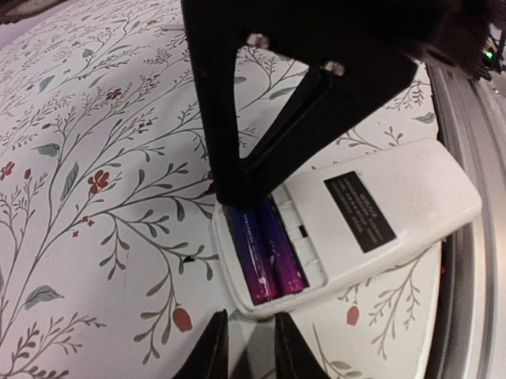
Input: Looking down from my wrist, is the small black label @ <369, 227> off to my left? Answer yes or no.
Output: No.
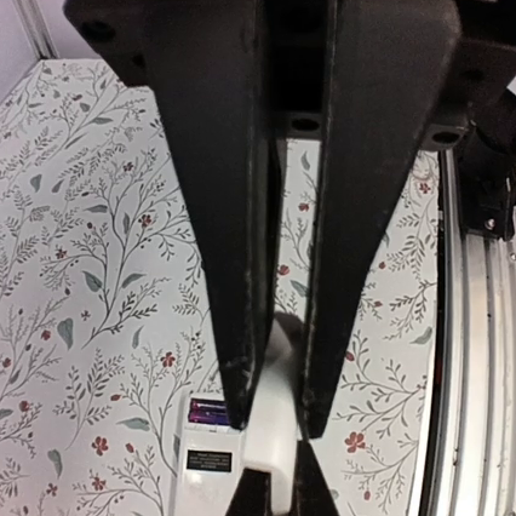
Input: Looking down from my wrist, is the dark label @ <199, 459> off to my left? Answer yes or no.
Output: Yes.
